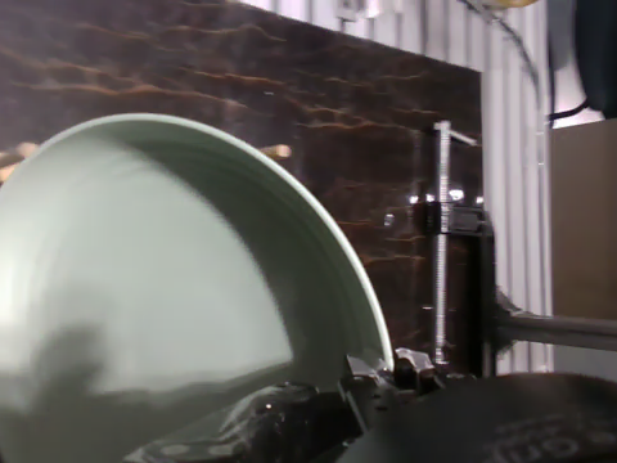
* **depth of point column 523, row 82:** 85.3 cm
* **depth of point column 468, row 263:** 74.1 cm
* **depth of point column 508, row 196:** 82.0 cm
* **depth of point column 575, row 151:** 206.4 cm
